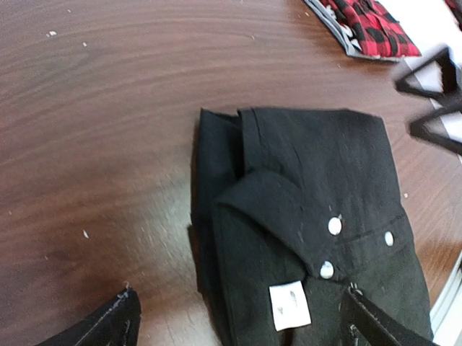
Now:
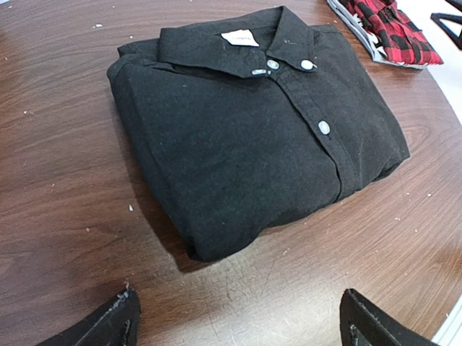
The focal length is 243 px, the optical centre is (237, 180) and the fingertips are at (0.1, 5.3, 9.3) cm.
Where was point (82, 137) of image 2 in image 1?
[35, 160]
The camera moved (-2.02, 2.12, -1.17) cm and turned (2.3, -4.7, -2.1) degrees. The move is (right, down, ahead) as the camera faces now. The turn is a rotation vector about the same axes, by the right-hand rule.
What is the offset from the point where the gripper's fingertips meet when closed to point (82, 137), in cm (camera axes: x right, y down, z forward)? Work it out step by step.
Same point in image 1: (35, 160)
Lens distortion: noticeable, but triangulation still works here
With the camera's turn undone = (35, 160) rotated by (-2.3, 4.7, 2.1) degrees = (68, 164)
Shift in y = 164 - 137 = 27 px
Pixels from centre = 164 - 180 = -16 px
Depth = (focal length · move down - pixels from centre · move ahead) / shift = (243 · 2.12 - (-16) · (-1.17)) / 27 = (515.16 - 18.72) / 27 = 496.44 / 27 = 18.4 cm
Right of the camera ≈ -13.7 cm
Down from the camera ≈ -3.8 cm
From the fingertips = (right, down, depth) - fingertips = (-13.7, -3.8, 18.4) - (0.1, 5.3, 9.3) = (-13.8, -9.1, 9.1) cm
Between the fingers? no
